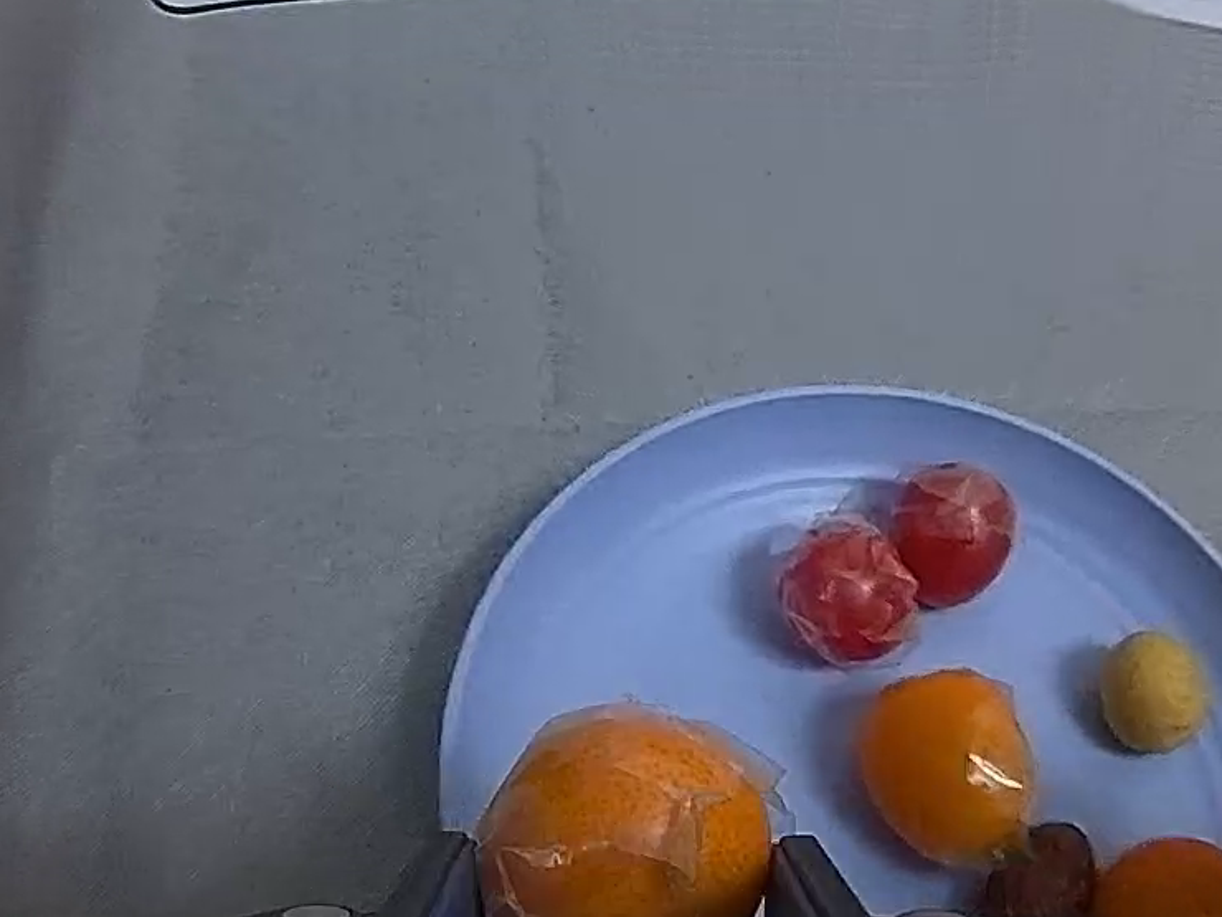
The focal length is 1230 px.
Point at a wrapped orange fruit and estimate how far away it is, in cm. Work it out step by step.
Location: (945, 764)
Opposite edges: (867, 803), (1031, 751)
Apparent size = √((1031 − 867)² + (803 − 751)²) = 172 px
Physical size ≈ 3.6 cm
Distance = focal length × physical size ÷ apparent size = 1230 × 3.6 ÷ 172 = 25.7 cm
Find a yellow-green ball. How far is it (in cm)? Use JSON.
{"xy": [1151, 688], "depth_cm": 26.3}
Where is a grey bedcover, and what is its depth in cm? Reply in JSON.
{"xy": [834, 207], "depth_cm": 36.5}
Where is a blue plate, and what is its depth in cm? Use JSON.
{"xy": [669, 519], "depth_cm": 28.0}
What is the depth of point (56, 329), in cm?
29.7
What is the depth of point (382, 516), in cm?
29.2
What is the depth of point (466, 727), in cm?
23.8
